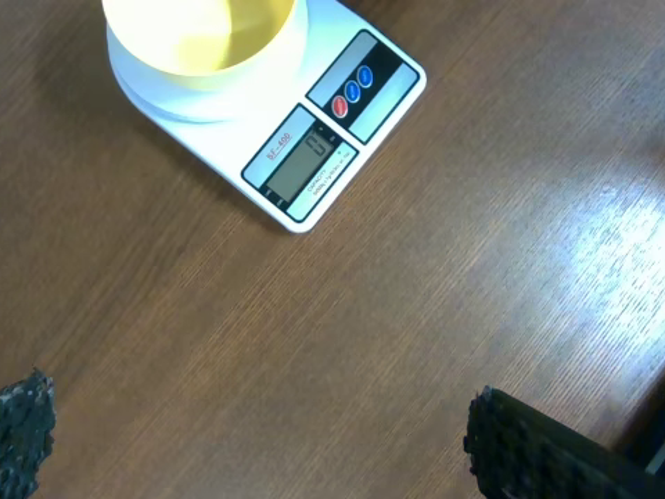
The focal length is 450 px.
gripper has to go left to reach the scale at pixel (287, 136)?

no

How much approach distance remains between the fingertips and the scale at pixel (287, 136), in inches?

9.8 inches

